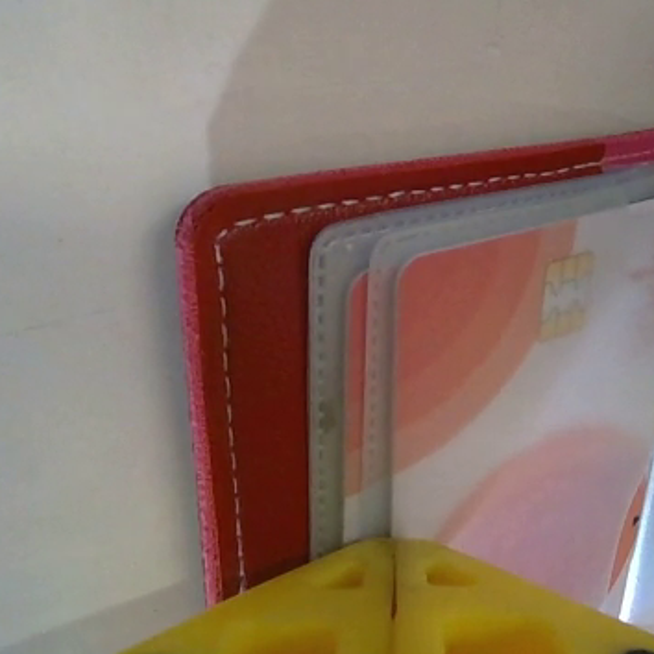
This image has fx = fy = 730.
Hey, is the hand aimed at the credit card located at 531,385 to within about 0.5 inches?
no
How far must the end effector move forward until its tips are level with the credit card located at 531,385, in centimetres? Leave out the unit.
1.4
